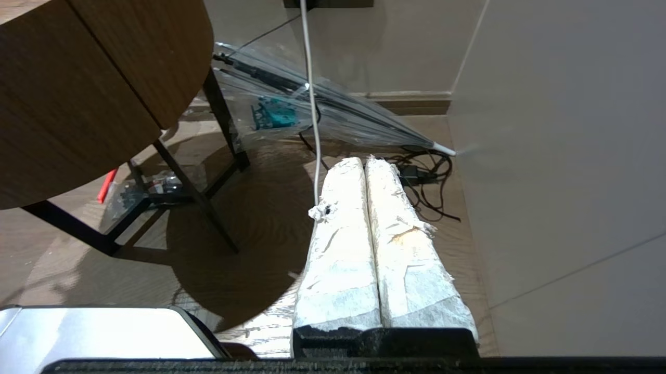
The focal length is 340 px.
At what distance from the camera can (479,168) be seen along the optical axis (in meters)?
0.697

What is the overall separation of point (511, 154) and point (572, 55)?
18.9 cm

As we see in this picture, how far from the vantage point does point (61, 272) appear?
72.2 centimetres

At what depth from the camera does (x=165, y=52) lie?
1.053 ft

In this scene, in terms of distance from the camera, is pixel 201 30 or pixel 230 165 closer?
pixel 201 30

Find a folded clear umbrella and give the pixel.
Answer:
(333, 114)

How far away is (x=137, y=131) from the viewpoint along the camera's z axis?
0.329 meters

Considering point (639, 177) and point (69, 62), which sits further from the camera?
point (639, 177)

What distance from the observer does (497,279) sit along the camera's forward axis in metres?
0.631

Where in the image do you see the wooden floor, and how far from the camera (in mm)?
[250, 218], 780 mm

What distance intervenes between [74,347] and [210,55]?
0.401 m

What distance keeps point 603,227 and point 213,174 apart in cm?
76.9

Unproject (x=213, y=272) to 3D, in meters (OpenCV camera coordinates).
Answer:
(-0.259, 0.179, 0.719)

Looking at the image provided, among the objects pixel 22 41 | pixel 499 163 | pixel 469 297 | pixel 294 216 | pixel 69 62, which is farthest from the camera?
pixel 294 216

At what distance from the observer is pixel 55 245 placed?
2.466ft

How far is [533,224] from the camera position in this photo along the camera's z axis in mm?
506

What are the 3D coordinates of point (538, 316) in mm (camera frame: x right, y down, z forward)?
(309, 190, 499)

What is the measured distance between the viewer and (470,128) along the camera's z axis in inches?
29.24

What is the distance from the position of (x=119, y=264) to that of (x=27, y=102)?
1.928ft
